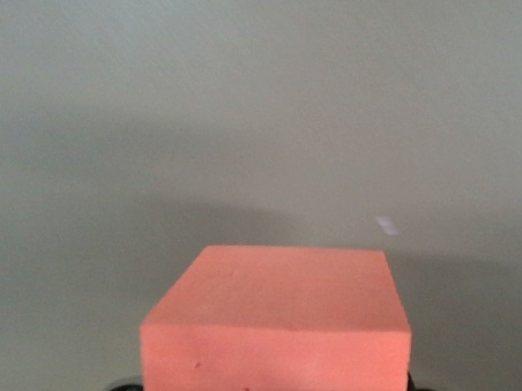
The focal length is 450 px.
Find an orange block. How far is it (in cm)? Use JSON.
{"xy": [275, 348], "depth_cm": 10.4}
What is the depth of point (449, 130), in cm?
24.7
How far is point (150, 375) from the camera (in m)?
0.107
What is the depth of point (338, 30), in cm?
24.4
